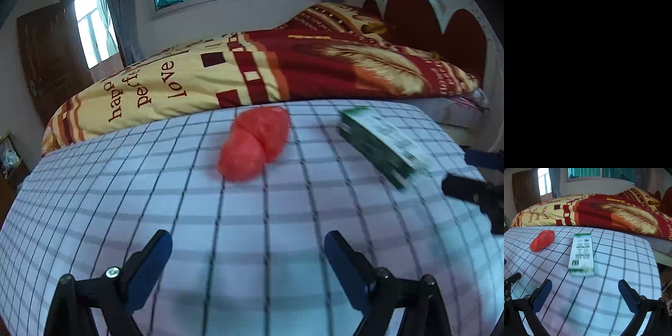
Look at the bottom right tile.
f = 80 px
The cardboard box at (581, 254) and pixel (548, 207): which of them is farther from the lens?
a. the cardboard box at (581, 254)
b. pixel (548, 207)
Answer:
b.
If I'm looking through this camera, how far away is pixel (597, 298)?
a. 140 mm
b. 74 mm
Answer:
a.
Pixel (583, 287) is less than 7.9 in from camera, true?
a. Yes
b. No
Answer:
a.
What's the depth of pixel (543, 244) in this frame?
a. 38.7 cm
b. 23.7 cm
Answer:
b.
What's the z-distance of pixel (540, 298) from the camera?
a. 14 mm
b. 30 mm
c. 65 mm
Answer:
c.
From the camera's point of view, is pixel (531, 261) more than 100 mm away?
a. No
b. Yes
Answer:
b.
